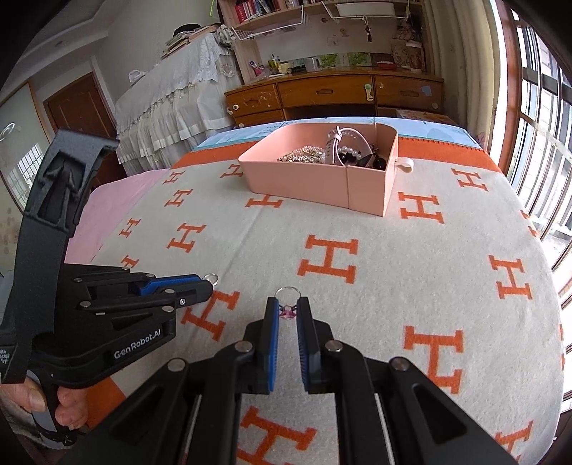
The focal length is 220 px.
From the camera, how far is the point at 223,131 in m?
1.238

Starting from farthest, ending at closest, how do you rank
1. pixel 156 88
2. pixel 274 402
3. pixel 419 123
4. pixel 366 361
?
1. pixel 156 88
2. pixel 419 123
3. pixel 274 402
4. pixel 366 361

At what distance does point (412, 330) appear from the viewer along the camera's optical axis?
11.9 centimetres

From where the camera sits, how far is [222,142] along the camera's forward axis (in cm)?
46.8

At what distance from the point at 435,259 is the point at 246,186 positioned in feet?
0.788

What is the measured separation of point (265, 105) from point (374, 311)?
1223 millimetres

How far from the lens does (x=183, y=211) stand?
286 millimetres

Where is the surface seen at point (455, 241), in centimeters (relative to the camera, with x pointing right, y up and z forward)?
(15.0, 0.4, 15.2)

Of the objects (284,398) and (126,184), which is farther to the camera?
(126,184)

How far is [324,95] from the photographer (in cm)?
87.9

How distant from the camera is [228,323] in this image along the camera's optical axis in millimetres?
156

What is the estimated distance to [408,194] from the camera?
0.668 ft

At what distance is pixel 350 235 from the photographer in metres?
0.186

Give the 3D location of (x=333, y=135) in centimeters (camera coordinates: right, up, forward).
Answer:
(5.0, 11.9, 21.0)

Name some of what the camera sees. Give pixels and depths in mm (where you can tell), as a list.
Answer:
- pink-stone ring (288, 310)
- tray (297, 182): 220 mm

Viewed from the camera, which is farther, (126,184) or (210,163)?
(126,184)

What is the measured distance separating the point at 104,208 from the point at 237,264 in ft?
3.715

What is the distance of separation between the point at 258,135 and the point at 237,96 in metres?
0.867
